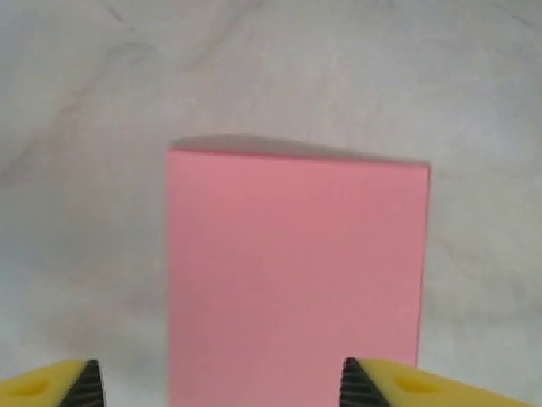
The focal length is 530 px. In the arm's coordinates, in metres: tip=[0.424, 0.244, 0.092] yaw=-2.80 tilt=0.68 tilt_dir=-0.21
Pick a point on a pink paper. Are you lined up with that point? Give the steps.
Pink paper: pixel (296, 254)
Going straight down, the gripper lands at: (377, 271)
Offset right in the image ≈ -0.027 m
Offset up in the image ≈ 0.001 m
Image right, in the arm's axes = (cos(yaw), sin(yaw)) = (cos(-2.80), sin(-2.80)) = (-0.942, -0.335)
Image up, in the arm's axes = (-sin(yaw), cos(yaw)) = (0.335, -0.942)
Move = offset right × image right + offset up × image up = -0.027 × (-0.942, -0.335) + 0.001 × (0.335, -0.942) = (0.026, 0.008) m
New position = tip + move = (0.424, 0.244) + (0.026, 0.008) = (0.450, 0.252) m
Length of the move = √(0.026² + 0.008²) = 0.027 m
Lined up (within 0.02 m)? 0.027 ≥ 0.02, so no
